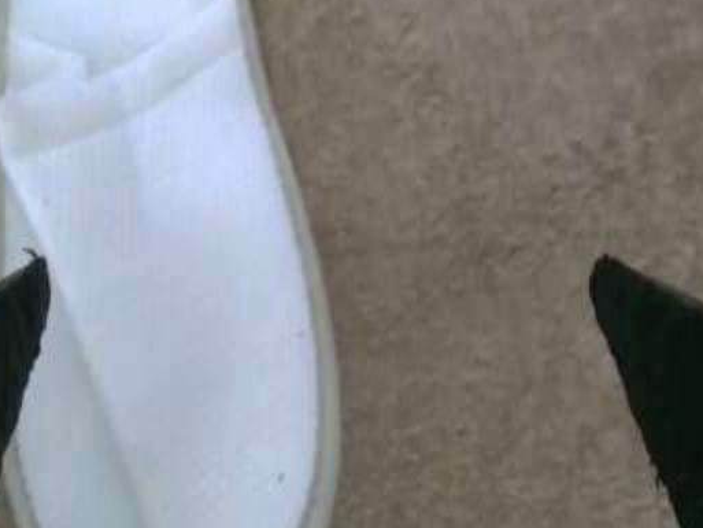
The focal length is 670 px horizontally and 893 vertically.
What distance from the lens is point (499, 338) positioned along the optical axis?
22.8 centimetres

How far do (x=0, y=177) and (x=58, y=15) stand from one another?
0.046 meters

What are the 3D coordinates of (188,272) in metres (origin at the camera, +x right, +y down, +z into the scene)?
(-0.051, 0.002, 0.204)

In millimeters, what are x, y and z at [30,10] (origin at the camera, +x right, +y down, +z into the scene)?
(-111, -66, 220)

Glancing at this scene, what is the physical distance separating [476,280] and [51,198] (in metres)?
0.141

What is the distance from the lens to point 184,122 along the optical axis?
21.0 cm

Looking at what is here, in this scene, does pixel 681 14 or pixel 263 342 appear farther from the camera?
pixel 681 14

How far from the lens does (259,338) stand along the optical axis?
0.671 ft

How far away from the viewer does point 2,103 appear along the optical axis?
0.210m

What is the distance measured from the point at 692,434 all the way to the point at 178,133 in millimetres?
157

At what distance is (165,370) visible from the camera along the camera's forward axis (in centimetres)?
20.0

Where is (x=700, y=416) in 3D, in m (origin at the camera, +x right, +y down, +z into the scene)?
(0.050, 0.017, 0.103)

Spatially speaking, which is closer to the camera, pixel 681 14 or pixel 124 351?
pixel 124 351

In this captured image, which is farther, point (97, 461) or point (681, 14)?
point (681, 14)

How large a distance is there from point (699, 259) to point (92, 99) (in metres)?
0.207

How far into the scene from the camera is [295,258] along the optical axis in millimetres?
208

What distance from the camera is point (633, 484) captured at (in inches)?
8.88

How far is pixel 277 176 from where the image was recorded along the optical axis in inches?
8.29

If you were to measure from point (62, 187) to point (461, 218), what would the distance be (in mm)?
132

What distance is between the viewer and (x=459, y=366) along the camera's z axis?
225mm

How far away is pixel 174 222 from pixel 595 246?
5.58 inches
